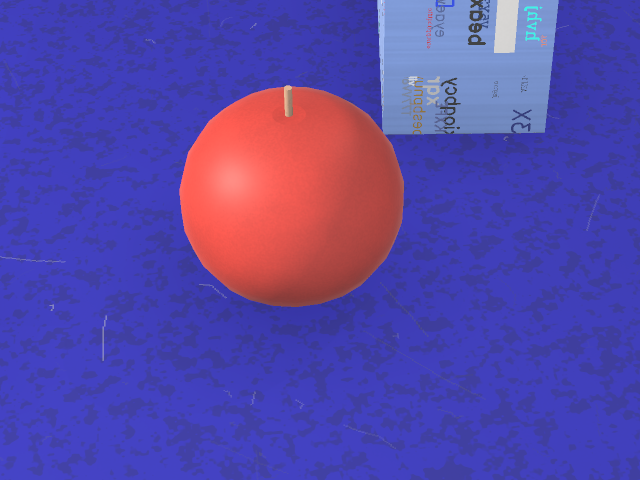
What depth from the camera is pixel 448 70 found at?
54.2cm

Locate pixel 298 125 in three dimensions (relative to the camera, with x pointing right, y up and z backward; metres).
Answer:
(-0.007, 0.035, -0.459)

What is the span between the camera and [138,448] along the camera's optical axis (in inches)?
17.75

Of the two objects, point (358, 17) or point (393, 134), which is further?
point (358, 17)

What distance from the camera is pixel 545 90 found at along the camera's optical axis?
548mm

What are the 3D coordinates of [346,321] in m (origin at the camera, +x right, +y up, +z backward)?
(0.009, -0.027, -0.490)

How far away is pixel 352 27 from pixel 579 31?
3.67 inches

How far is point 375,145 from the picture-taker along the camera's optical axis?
0.467 metres

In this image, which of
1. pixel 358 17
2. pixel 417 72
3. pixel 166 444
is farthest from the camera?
pixel 358 17

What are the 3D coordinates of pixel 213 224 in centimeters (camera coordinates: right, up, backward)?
(-3.3, 0.5, -45.9)

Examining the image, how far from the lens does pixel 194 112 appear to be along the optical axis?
57.6 centimetres

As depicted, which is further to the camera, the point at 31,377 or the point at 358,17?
the point at 358,17

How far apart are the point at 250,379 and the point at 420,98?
13.8cm

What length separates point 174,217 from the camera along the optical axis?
530mm

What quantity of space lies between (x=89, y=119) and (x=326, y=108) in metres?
0.140

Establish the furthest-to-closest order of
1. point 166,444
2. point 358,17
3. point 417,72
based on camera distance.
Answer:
point 358,17 > point 417,72 > point 166,444

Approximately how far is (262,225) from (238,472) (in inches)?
2.92

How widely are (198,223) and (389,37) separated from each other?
4.49 inches

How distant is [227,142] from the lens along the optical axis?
461 mm

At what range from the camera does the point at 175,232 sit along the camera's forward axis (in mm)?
524

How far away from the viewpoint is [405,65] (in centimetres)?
54.1

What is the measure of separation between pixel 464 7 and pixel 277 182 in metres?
0.117

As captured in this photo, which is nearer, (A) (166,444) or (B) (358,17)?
(A) (166,444)
